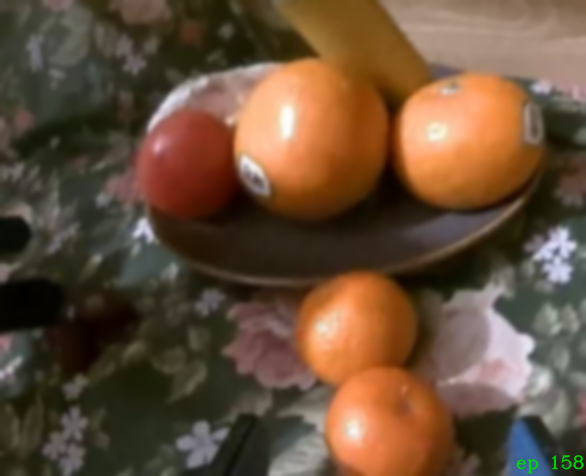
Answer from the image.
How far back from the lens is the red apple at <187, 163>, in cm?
19.4

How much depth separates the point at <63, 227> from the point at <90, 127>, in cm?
5.3

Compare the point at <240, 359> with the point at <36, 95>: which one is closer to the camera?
point at <240, 359>

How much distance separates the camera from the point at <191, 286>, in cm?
20.4

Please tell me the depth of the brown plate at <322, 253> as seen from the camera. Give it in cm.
18.5

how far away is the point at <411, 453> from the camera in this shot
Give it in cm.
10.1

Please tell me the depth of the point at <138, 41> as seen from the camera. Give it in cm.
30.2

